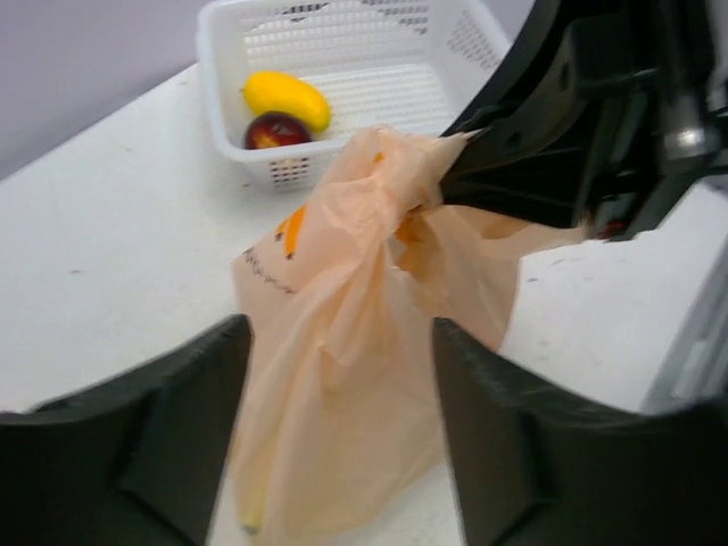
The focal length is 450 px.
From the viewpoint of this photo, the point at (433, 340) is 14.5cm away.
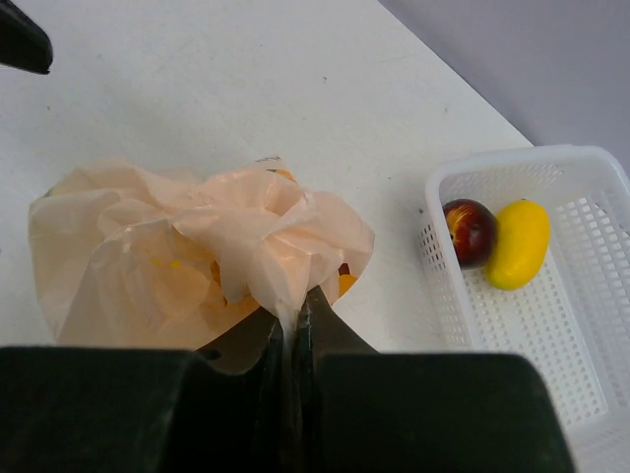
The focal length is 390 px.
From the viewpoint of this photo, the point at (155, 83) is 43.1cm away.
